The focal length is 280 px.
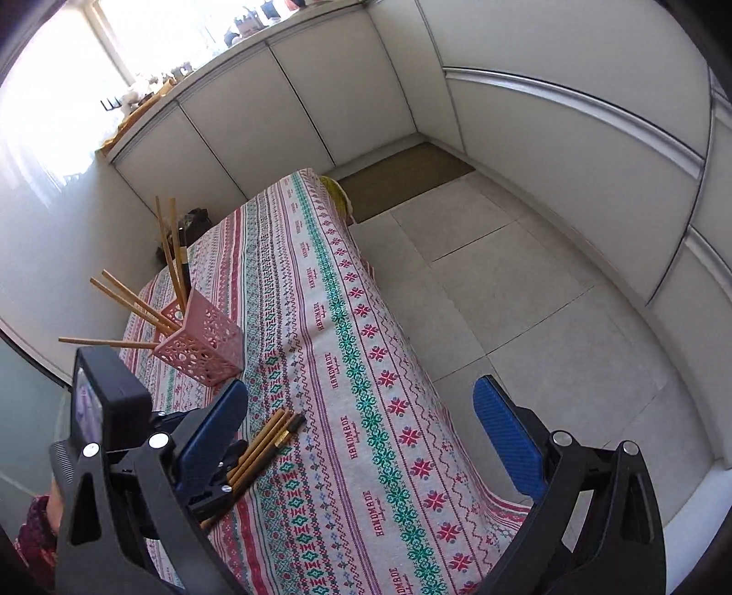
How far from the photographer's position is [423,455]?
0.622 feet

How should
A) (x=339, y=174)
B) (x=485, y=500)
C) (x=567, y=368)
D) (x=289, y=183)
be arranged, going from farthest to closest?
(x=339, y=174) > (x=289, y=183) > (x=567, y=368) > (x=485, y=500)

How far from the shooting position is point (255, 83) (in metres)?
0.754

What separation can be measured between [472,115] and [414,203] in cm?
35.7

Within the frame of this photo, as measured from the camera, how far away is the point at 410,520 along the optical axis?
0.525 ft

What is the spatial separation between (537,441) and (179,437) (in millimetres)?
106

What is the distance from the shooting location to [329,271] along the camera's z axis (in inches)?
13.99

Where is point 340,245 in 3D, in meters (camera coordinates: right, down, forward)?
(-0.029, -0.081, 0.387)

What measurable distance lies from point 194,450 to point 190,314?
24.2 centimetres

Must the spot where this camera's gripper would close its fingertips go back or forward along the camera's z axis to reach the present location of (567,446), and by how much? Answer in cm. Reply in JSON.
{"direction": "back", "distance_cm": 7.3}

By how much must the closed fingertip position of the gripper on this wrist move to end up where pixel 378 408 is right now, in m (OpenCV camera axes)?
(0.013, 0.052, 0.096)

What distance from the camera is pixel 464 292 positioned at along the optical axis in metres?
0.628

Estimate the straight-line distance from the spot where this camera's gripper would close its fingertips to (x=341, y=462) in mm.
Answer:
126

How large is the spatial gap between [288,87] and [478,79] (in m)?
0.696

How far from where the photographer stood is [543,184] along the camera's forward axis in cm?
52.3

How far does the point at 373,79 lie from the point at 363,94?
0.076 metres

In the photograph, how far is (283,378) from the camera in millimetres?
285

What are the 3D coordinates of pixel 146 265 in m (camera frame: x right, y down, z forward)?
(-0.823, -0.144, 0.845)

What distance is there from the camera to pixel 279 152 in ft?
3.240

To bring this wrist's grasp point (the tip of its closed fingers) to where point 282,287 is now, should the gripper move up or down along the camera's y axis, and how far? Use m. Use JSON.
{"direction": "up", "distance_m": 0.059}

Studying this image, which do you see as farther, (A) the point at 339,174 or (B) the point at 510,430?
(A) the point at 339,174

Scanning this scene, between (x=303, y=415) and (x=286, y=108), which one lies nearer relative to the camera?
(x=303, y=415)

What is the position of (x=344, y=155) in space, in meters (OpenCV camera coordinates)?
(-0.073, -0.624, 1.077)

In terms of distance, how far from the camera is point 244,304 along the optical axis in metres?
0.394

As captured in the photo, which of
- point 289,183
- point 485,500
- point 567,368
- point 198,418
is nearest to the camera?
point 198,418

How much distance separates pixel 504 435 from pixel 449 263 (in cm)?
65.4

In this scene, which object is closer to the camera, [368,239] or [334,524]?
[334,524]
